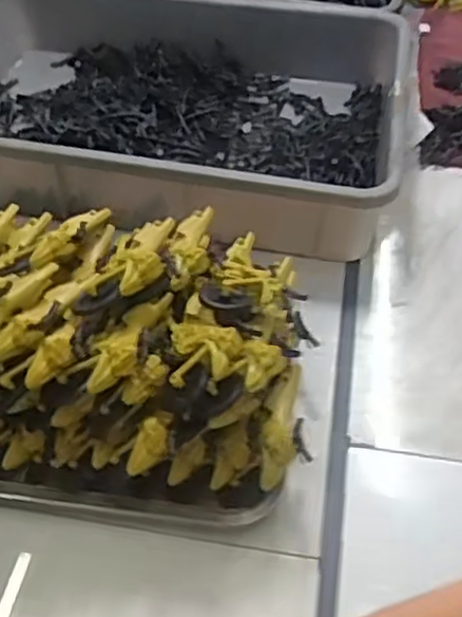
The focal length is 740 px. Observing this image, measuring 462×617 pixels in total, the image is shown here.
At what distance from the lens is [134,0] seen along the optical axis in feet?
2.967

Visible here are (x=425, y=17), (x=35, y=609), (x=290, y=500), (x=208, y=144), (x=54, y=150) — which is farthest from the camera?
(x=425, y=17)

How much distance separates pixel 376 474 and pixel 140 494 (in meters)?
0.190

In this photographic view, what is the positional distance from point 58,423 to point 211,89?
52.9cm

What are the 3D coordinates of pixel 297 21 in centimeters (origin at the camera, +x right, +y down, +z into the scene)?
(8.1, -34.5, 89.9)

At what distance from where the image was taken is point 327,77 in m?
0.939

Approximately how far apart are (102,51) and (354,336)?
0.524 metres

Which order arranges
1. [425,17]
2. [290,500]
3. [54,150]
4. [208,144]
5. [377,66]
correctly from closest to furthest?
[290,500] → [54,150] → [208,144] → [377,66] → [425,17]

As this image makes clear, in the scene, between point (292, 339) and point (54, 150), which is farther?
point (54, 150)

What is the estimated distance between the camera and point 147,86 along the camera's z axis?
85.3 centimetres

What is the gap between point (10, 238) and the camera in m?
0.650

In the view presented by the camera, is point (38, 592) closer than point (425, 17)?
Yes

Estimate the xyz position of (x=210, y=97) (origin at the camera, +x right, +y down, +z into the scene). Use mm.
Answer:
(-25, -251, 887)

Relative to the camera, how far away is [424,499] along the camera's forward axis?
592mm

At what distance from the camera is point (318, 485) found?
574mm

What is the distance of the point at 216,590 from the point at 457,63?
0.772 meters

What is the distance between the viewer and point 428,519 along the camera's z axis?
1.947 ft

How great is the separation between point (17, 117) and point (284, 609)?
2.080 feet

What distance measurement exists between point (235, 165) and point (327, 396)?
0.313 metres

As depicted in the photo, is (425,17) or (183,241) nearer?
(183,241)

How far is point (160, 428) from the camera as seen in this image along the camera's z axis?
1.637 feet

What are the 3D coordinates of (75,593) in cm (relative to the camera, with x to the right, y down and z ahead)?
(-10.6, 19.4, 50.6)

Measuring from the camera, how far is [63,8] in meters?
0.920
